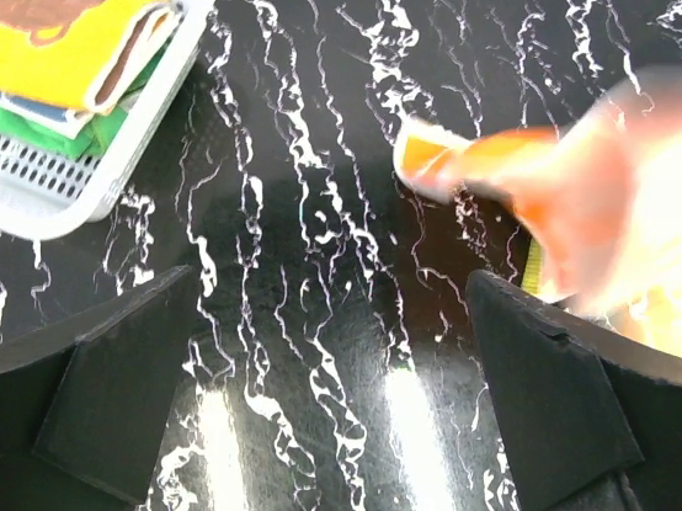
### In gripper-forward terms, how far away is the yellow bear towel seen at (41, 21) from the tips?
30.1 cm

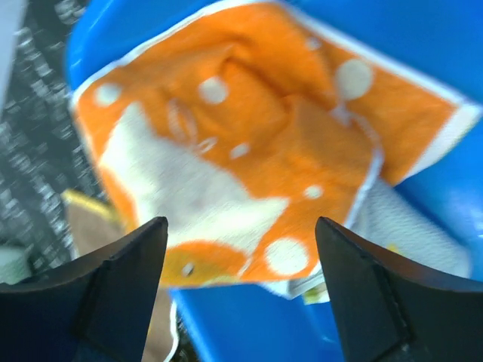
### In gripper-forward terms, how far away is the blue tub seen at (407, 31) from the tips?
14.0 cm

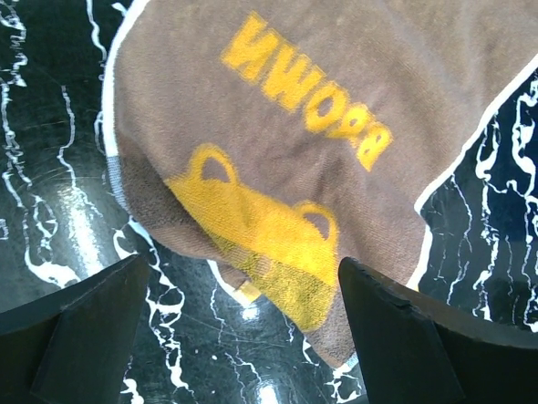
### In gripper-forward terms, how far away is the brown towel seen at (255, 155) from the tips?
11.0 cm

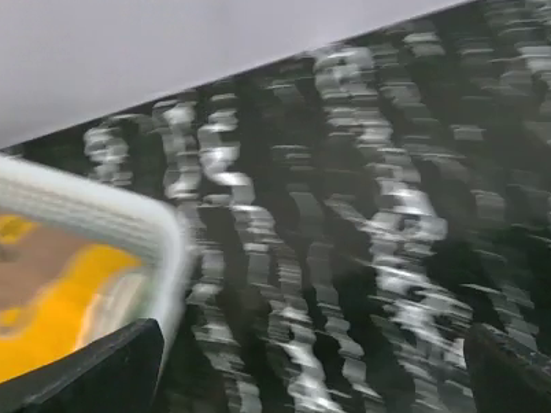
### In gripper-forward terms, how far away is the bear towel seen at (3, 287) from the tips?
16.6 cm

